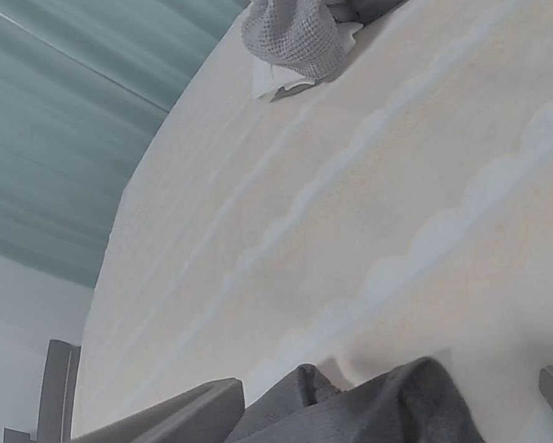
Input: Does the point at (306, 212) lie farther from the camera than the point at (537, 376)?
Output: Yes.
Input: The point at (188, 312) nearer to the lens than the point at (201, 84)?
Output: Yes.
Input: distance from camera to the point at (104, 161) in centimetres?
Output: 171
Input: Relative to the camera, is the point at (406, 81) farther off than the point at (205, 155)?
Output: No.
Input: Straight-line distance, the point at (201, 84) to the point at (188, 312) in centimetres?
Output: 71
